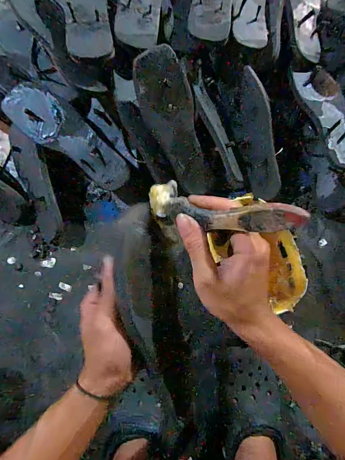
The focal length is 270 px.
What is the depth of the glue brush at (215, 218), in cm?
24.0
